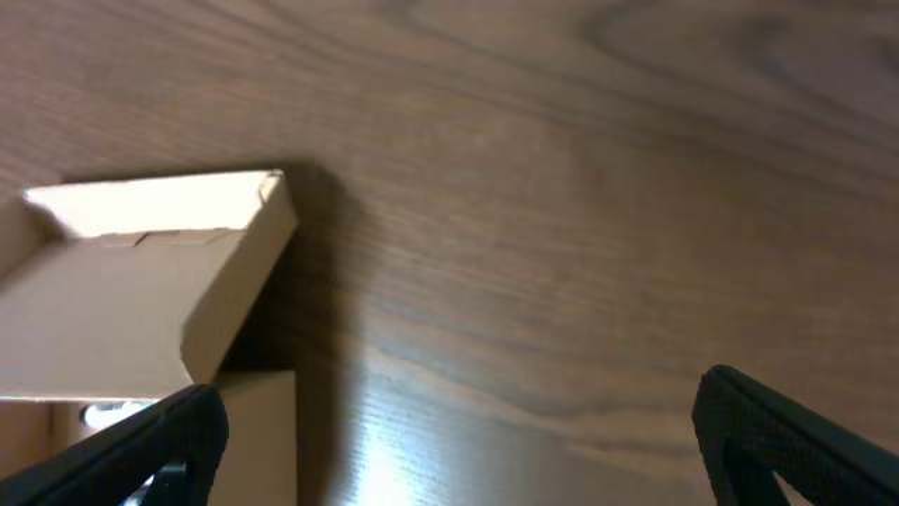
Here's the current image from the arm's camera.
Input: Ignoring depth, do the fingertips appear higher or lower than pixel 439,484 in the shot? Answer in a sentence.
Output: In the shot, the fingertips appear higher than pixel 439,484.
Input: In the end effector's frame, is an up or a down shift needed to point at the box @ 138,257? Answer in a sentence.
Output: Move down.
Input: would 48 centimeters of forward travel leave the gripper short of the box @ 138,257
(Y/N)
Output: N
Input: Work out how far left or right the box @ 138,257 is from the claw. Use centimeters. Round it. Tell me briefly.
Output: Estimate: 20 centimeters left.
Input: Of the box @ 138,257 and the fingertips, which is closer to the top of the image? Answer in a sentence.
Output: The box @ 138,257 is nearer the top of the image than the fingertips.
